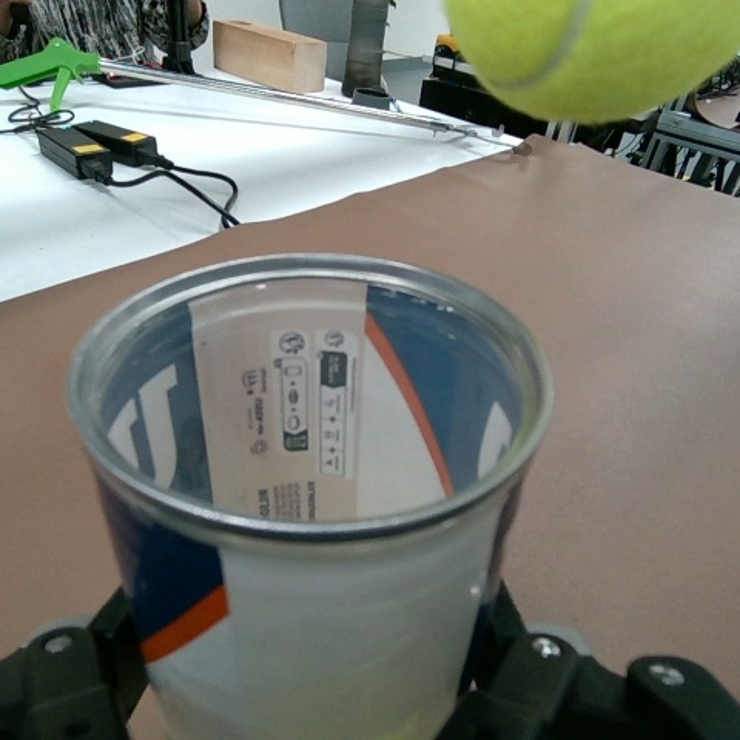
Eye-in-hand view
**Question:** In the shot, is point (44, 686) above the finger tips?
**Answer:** No.

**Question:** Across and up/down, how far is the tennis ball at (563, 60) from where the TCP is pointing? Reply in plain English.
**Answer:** You point straight at the tennis ball at (563, 60) after moving 6.3cm right and 14.3cm up.

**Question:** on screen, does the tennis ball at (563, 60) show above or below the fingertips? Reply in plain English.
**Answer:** In the picture, the tennis ball at (563, 60) is above the fingertips.

